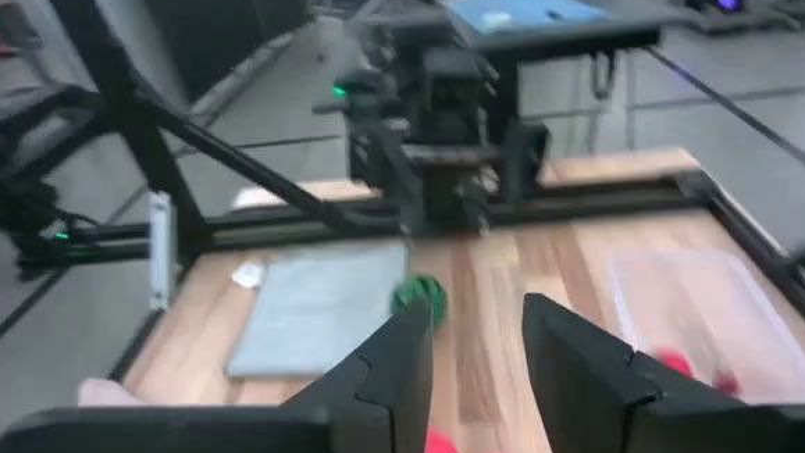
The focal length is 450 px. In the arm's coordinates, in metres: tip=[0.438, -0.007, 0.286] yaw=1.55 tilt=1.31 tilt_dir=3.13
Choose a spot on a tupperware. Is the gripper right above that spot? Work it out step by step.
Tupperware: at (712, 330)
Going straight down, the gripper lands: below the picture
Offset right in the picture ≈ 0.254 m
Offset up in the picture ≈ 0.235 m
Picture right, in the arm's axes = (cos(yaw), sin(yaw)) = (cos(1.55), sin(1.55)) = (0.021, 1.000)
Picture up, in the arm's axes = (-sin(yaw), cos(yaw)) = (-1.000, 0.021)
Move = offset right × picture right + offset up × picture up = 0.254 × (0.021, 1.000) + 0.235 × (-1.000, 0.021) = (-0.230, 0.259) m
Target = tip + move = (0.438, -0.007) + (-0.230, 0.259) = (0.208, 0.252) m
Length of the move = √((-0.230)² + 0.259²) = 0.346 m
Lined up (within 0.02 m)? 0.346 ≥ 0.02, so no
